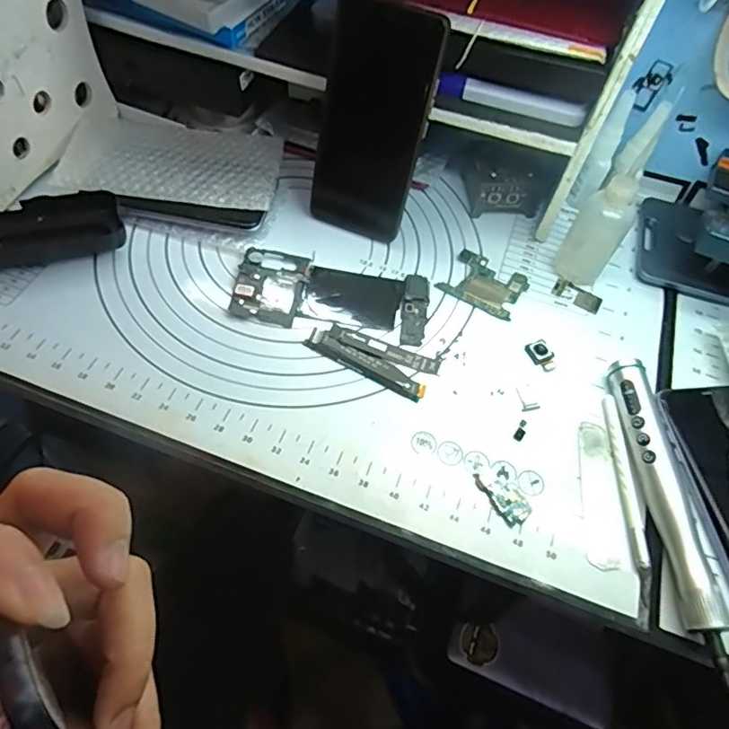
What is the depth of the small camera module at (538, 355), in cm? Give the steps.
Edges: (531, 342), (551, 370)
Real size ≈ 2.5 cm
Apparent size = √((551 - 531)² + (370 - 342)²) = 34 px
Focal length ≈ 550 px
Depth = focal length × real size / apparent size = 550 × 2.5 / 34 = 40.4 cm
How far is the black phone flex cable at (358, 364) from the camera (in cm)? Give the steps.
Edges: (311, 333), (425, 392)
Real size ≈ 9.1 cm
Apparent size = √((425 - 311)² + (392 - 333)²) = 128 px
Depth = focal length × real size / apparent size = 550 × 9.1 / 128 = 39.1 cm
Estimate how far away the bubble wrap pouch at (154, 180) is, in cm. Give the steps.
Edges: (64, 155), (275, 196)
Real size ≈ 17.7 cm
Apparent size = √((275 - 64)² + (196 - 155)²) = 215 px
Depth = focal length × real size / apparent size = 550 × 17.7 / 215 = 45.3 cm
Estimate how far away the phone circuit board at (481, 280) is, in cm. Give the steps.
Edges: (434, 285), (510, 320)
Real size ≈ 6.6 cm
Apparent size = √((510 - 434)² + (320 - 285)²) = 84 px
Depth = focal length × real size / apparent size = 550 × 6.6 / 84 = 43.2 cm
